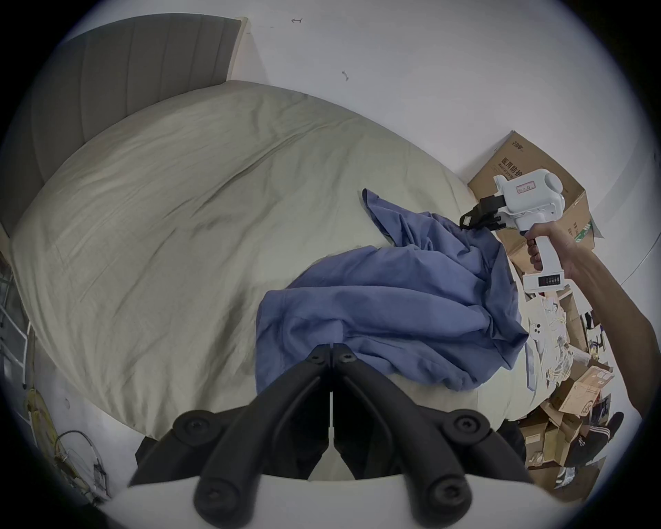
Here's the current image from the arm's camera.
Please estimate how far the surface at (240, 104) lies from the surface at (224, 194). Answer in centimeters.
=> 44 centimeters
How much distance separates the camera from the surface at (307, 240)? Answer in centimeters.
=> 22 centimeters
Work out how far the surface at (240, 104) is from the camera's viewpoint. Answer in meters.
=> 0.40 meters
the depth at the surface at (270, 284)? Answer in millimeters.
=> 179 millimeters
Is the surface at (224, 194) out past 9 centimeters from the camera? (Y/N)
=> Y
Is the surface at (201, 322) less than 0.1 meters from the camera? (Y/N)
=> N
